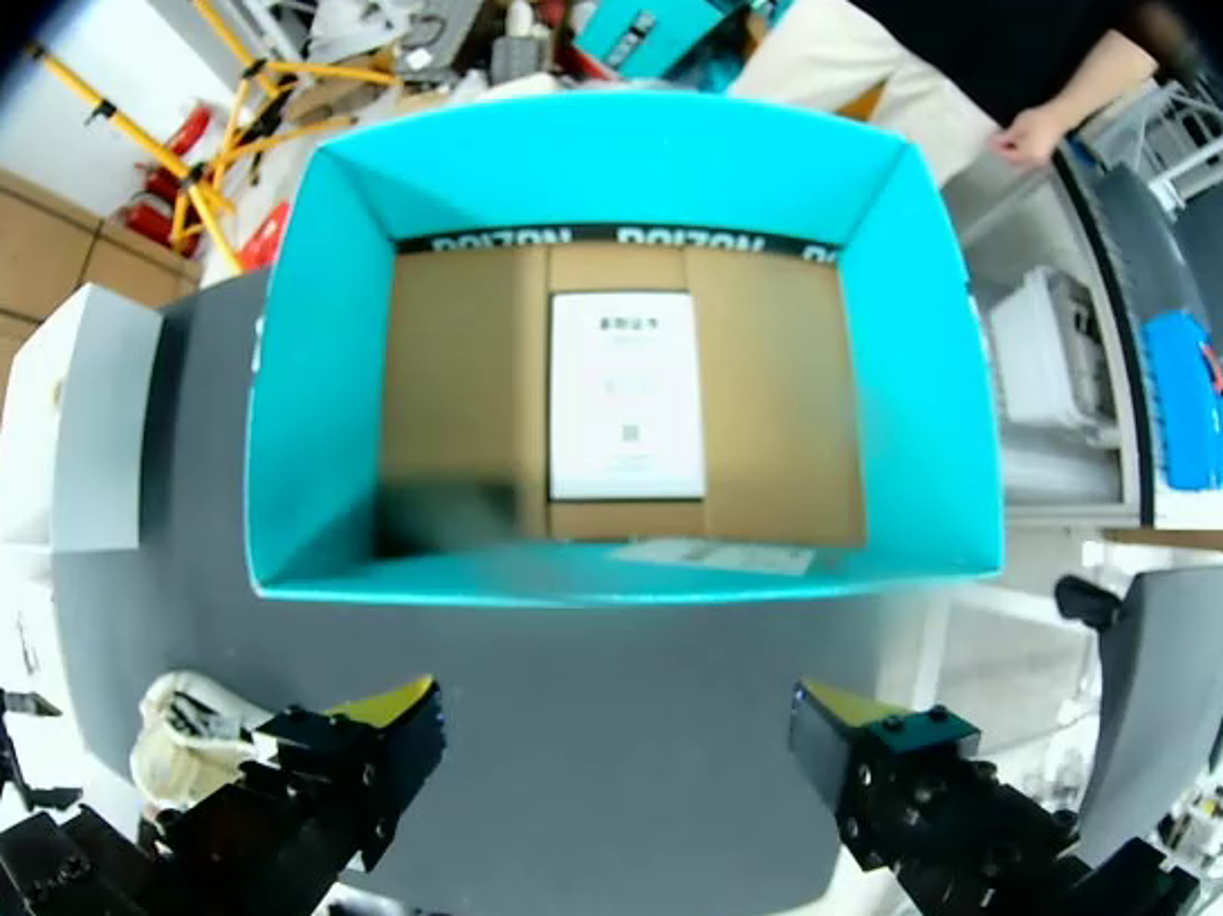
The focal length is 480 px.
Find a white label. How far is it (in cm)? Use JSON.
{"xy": [627, 429], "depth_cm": 34.6}
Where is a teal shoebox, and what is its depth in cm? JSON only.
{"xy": [582, 165], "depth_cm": 25.3}
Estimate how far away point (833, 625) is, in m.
0.35
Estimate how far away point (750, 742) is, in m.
0.35
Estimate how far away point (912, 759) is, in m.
0.06
